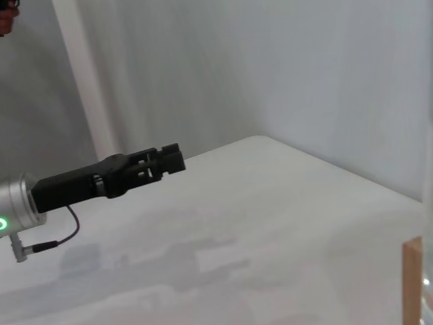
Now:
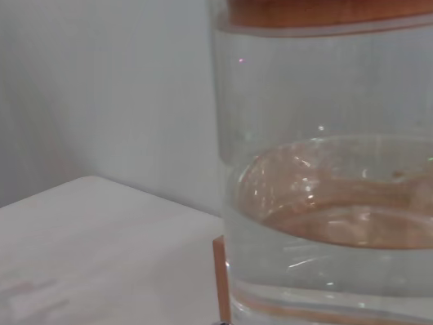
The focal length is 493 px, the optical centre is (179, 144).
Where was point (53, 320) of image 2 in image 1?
[234, 279]
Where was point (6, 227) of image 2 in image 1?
[190, 180]
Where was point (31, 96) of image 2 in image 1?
[214, 53]
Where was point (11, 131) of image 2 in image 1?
[194, 85]
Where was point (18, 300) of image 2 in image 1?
[202, 253]
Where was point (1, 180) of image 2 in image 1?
[182, 131]
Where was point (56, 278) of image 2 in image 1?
[236, 237]
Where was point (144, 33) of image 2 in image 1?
out of view
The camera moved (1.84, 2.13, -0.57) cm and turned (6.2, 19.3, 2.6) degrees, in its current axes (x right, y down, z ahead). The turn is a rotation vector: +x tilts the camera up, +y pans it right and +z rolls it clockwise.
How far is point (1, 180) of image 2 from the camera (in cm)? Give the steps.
Same point in image 1: (182, 131)
Lens distortion: small
With the camera's turn undone = (182, 131) rotated by (-6.2, -19.3, -2.6) degrees = (10, 190)
Disparity in y = 190 − 180 = 10 px
Pixels from centre = 190 − 144 = 46 px
Depth = (focal length × move down − pixels from centre × move ahead) ÷ disparity = (493 × 2.13 − 46 × (-0.57)) ÷ 10 = (1050.09 − (-26.22)) ÷ 10 = 1076.31 ÷ 10 = 107.6 cm
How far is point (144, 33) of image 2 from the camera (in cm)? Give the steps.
Same point in image 1: out of view, so can't triangulate
Depth by eye ≈ 64.8 cm
